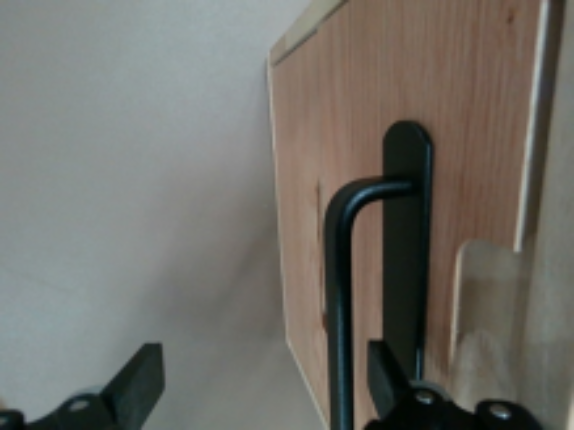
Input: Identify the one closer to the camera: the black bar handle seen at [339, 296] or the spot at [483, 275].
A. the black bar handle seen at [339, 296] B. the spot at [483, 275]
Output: B. the spot at [483, 275]
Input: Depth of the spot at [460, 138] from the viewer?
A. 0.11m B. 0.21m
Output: A. 0.11m
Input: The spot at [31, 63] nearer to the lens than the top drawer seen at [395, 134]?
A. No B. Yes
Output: A. No
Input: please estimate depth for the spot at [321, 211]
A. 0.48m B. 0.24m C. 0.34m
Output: B. 0.24m
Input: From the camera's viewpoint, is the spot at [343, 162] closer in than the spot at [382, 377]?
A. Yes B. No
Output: B. No
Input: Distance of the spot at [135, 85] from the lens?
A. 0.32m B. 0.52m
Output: A. 0.32m
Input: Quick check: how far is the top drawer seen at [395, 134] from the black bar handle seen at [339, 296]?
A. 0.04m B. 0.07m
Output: B. 0.07m
